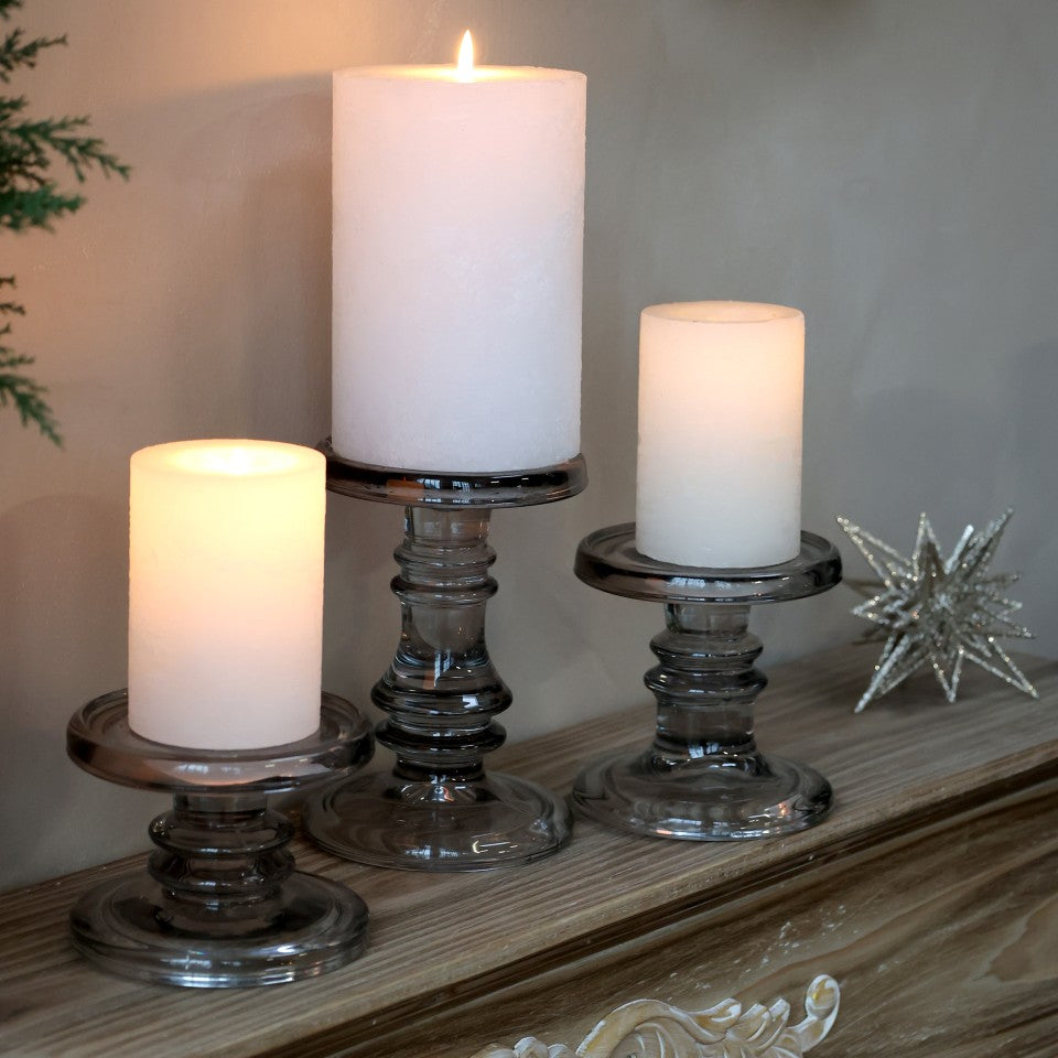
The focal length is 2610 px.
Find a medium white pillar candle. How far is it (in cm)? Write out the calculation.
Position in the image: (457, 265)
Edges: (454, 470), (457, 69)
Size in the image = √((457 − 454)² + (470 − 69)²) = 401 px
Actual size ≈ 14.0 cm
Depth = focal length × actual size / size in the image = 2610 × 14.0 / 401 = 91.1 cm
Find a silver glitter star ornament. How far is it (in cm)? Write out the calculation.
Position in the image: (939, 610)
Edges: (846, 519), (1032, 695)
Size in the image = √((1032 − 846)² + (695 − 519)²) = 256 px
Actual size ≈ 11.5 cm
Depth = focal length × actual size / size in the image = 2610 × 11.5 / 256 = 117.2 cm
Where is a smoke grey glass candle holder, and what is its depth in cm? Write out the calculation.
Position in the image: (444, 687)
Edges: (434, 868), (451, 475)
Size in the image = √((451 − 434)² + (868 − 475)²) = 393 px
Actual size ≈ 14.7 cm
Depth = focal length × actual size / size in the image = 2610 × 14.7 / 393 = 97.6 cm
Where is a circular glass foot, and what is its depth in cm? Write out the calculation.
Position in the image: (220, 936)
Edges: (73, 934), (366, 934)
Size in the image = 366 − 73 = 293 px
Actual size ≈ 9.9 cm
Depth = focal length × actual size / size in the image = 2610 × 9.9 / 293 = 88.2 cm
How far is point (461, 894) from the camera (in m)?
0.934
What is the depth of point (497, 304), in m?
0.915
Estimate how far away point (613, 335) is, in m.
1.105
